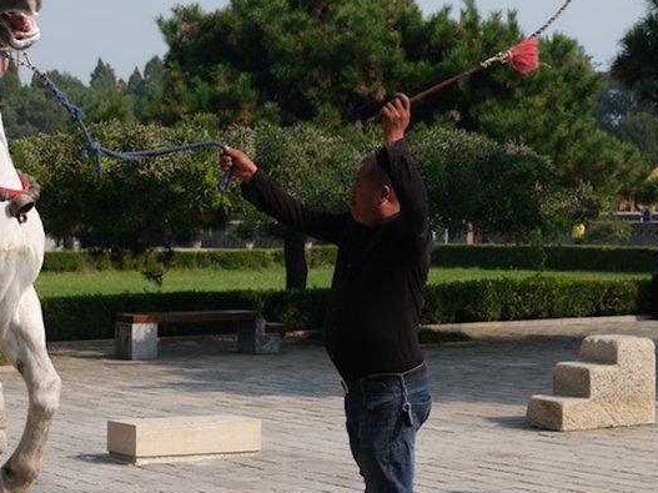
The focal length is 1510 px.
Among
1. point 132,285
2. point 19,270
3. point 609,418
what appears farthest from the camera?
point 132,285

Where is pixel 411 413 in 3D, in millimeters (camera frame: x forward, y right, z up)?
(6544, 347, -712)

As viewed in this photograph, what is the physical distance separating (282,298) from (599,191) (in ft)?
16.9

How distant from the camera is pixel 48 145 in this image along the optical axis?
2093 cm

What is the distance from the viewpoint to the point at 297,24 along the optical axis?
2586 cm

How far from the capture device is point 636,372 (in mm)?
13931

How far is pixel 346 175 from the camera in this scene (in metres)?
21.8

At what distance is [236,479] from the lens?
10.6 m

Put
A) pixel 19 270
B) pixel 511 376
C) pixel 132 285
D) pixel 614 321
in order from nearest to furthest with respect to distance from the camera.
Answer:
pixel 19 270, pixel 511 376, pixel 614 321, pixel 132 285

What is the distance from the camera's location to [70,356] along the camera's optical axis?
20.6m

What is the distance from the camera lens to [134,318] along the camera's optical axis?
67.3 feet

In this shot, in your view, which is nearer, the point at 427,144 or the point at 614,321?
the point at 427,144

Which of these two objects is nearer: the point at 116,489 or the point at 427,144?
the point at 116,489

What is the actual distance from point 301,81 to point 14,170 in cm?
1973

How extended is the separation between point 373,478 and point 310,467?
4697mm

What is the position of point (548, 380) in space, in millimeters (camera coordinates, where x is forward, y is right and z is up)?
(18381, 2588, -1582)

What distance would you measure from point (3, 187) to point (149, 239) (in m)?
15.9

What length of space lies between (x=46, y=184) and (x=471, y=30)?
8.99 meters

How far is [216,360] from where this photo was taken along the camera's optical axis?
2063 centimetres

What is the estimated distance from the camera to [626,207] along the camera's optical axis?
6986 cm

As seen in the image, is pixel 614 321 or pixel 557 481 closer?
pixel 557 481

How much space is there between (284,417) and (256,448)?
2.60 meters

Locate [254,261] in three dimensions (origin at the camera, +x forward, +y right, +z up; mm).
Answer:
(51187, -2535, -506)
